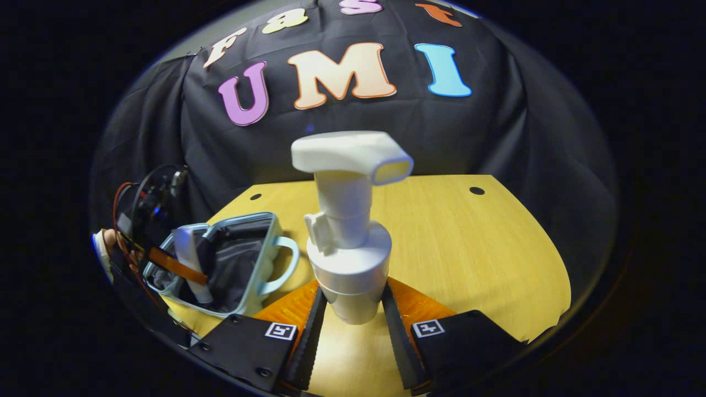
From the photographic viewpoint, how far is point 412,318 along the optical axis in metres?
0.077

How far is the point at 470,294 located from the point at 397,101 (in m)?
0.646

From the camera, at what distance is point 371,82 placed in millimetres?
470

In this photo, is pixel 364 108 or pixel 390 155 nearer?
pixel 390 155

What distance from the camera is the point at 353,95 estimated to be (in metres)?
0.506

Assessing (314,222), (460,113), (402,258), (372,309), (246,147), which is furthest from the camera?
(246,147)

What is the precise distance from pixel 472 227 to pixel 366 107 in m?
0.535

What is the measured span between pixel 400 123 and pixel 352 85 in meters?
0.232

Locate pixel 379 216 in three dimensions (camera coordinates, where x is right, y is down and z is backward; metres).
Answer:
(0.071, 0.039, -0.460)

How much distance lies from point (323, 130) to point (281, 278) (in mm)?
561

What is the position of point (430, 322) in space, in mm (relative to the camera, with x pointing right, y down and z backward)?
(40, 68, -64)

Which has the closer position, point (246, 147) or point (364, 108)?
point (364, 108)

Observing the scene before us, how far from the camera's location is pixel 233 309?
0.759 ft

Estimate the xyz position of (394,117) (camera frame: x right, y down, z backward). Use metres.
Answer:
(0.144, -0.341, -0.536)

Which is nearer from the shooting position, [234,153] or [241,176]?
[234,153]

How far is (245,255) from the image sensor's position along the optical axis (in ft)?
1.194

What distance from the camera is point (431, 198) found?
50.0 cm

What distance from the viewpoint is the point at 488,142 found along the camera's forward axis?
516 millimetres

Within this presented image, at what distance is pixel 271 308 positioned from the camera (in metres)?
0.086

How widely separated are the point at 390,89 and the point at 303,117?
33.9 cm

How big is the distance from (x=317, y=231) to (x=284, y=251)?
0.358 metres

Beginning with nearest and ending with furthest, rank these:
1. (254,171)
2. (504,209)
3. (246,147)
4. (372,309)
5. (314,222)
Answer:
1. (314,222)
2. (372,309)
3. (504,209)
4. (246,147)
5. (254,171)

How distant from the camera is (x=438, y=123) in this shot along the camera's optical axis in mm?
520
